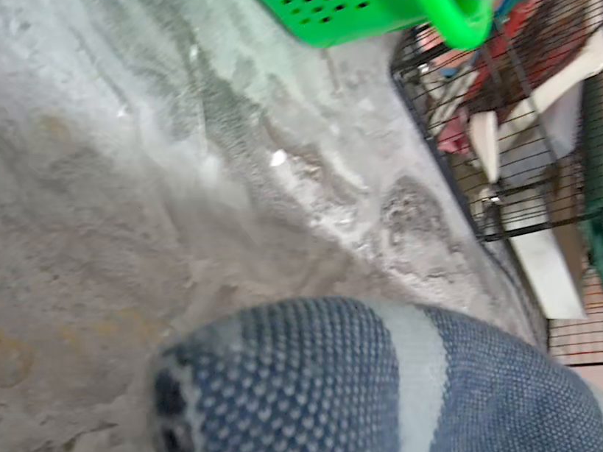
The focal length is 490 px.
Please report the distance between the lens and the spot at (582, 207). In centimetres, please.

41.9 centimetres

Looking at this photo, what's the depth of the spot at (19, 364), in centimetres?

15.4 centimetres

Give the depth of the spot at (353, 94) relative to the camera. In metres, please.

0.335 metres

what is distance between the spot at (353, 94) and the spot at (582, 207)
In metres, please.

0.238 metres

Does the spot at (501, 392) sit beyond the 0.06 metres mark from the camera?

yes

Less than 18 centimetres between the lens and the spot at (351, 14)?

no

